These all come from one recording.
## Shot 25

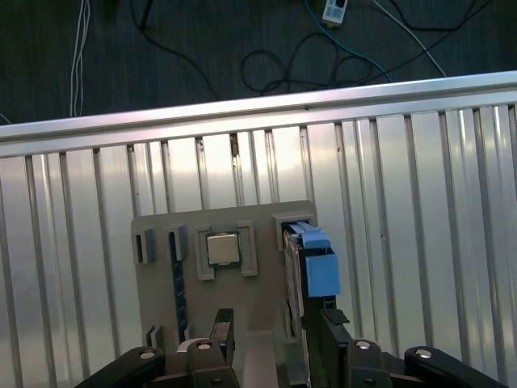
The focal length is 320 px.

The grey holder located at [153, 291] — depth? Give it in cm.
35.9cm
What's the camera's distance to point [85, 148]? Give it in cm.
36.8cm
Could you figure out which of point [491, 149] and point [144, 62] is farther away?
point [144, 62]
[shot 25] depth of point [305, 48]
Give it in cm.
119.7cm
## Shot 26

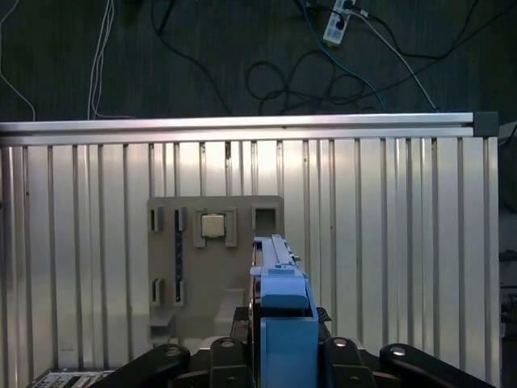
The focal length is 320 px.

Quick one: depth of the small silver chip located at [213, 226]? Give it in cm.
47.5cm
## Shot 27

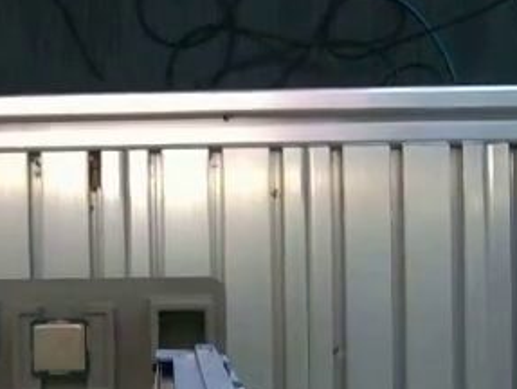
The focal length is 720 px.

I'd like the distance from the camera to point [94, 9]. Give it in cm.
131.7cm
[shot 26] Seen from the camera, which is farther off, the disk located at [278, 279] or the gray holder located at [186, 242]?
the gray holder
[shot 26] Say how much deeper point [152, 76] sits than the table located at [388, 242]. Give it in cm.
83.8cm
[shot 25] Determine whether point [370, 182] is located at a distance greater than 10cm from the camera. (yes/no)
yes
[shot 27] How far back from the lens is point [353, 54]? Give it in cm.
137.1cm
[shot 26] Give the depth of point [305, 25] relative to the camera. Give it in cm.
132.6cm
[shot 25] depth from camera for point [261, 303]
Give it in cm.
35.6cm
